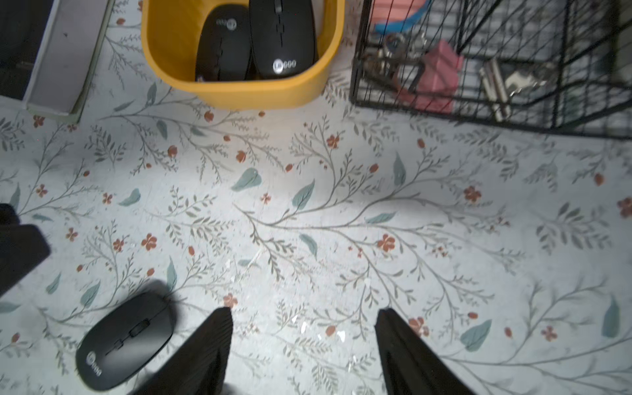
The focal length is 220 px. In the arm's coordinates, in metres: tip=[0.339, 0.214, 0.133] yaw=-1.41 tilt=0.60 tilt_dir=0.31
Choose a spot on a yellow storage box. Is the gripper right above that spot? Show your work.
Yellow storage box: at (174, 19)
Spot straight below the gripper: (320, 265)
Offset right in the picture ≈ -0.134 m
Offset up in the picture ≈ 0.215 m
Picture right, in the arm's axes = (cos(yaw), sin(yaw)) = (cos(-1.41), sin(-1.41)) = (0.160, -0.987)
Picture up, in the arm's axes = (-sin(yaw), cos(yaw)) = (0.987, 0.160)
Move = offset right × picture right + offset up × picture up = -0.134 × (0.160, -0.987) + 0.215 × (0.987, 0.160) = (0.191, 0.167) m
New position = tip + move = (0.339, 0.214) + (0.191, 0.167) = (0.530, 0.381) m
Length of the move = √(0.191² + 0.167²) = 0.254 m
Lined up (within 0.02 m)? 0.254 ≥ 0.02, so no
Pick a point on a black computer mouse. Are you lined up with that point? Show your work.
Black computer mouse: at (121, 343)
Spot straight below the gripper: (320, 265)
Offset right in the picture ≈ -0.180 m
Offset up in the picture ≈ -0.064 m
Picture right, in the arm's axes = (cos(yaw), sin(yaw)) = (cos(-1.41), sin(-1.41)) = (0.160, -0.987)
Picture up, in the arm's axes = (-sin(yaw), cos(yaw)) = (0.987, 0.160)
Move = offset right × picture right + offset up × picture up = -0.180 × (0.160, -0.987) + (-0.064) × (0.987, 0.160) = (-0.092, 0.167) m
New position = tip + move = (0.339, 0.214) + (-0.092, 0.167) = (0.247, 0.381) m
Length of the move = √((-0.092)² + 0.167²) = 0.191 m
Lined up (within 0.02 m)? 0.191 ≥ 0.02, so no
